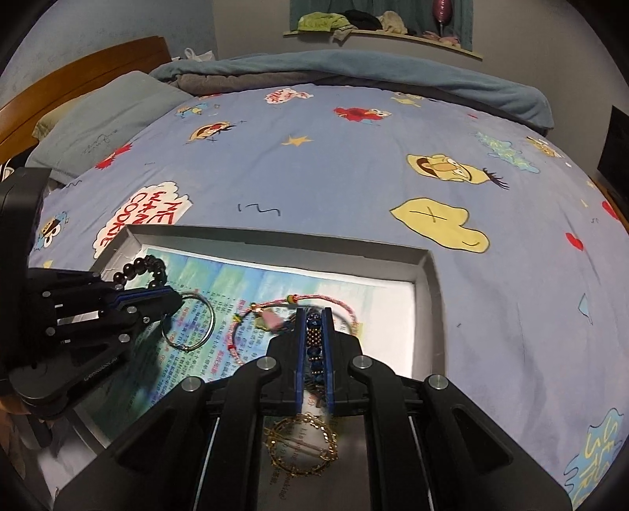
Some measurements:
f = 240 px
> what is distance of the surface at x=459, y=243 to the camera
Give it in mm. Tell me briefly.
From the viewpoint of this photo, the surface at x=459, y=243 is 189 mm away.
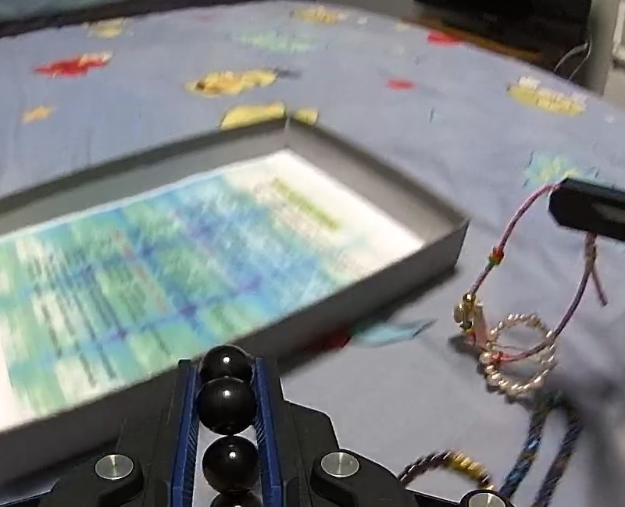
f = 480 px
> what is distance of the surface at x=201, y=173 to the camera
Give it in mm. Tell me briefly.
From the viewpoint of this photo, the surface at x=201, y=173 is 366 mm away.
